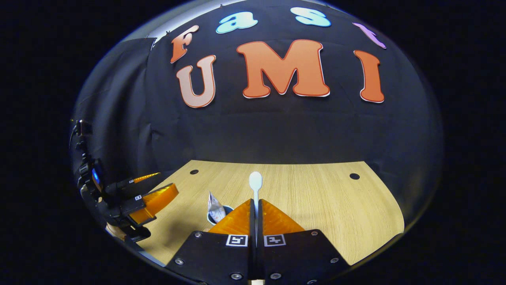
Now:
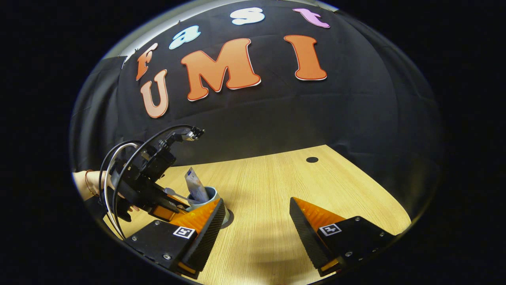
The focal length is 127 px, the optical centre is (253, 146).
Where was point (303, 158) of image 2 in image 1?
[346, 173]
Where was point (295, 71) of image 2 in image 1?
[361, 90]
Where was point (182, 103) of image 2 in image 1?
[232, 98]
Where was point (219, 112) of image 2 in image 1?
[278, 115]
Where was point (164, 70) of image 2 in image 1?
[212, 56]
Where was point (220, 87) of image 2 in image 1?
[285, 90]
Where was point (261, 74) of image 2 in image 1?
[330, 86]
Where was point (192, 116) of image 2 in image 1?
[243, 114]
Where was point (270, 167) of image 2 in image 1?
[321, 180]
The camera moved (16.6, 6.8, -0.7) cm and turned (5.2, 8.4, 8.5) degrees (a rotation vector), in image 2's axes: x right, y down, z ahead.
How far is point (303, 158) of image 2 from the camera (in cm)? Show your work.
Same point in image 1: (346, 173)
Lens distortion: too large to triangulate
Depth by eye ≈ 49.1 cm
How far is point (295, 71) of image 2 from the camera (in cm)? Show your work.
Same point in image 1: (361, 90)
Lens distortion: too large to triangulate
Depth by eye ≈ 42.1 cm
